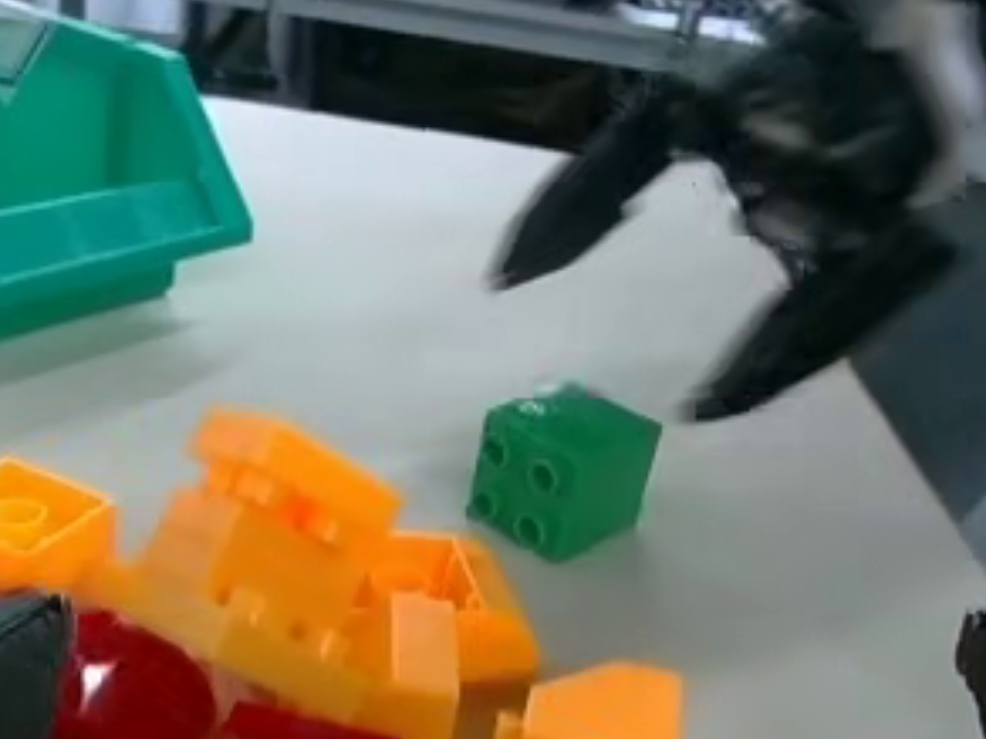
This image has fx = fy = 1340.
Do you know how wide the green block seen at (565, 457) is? 4.7 centimetres
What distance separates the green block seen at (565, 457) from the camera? 34.4 centimetres
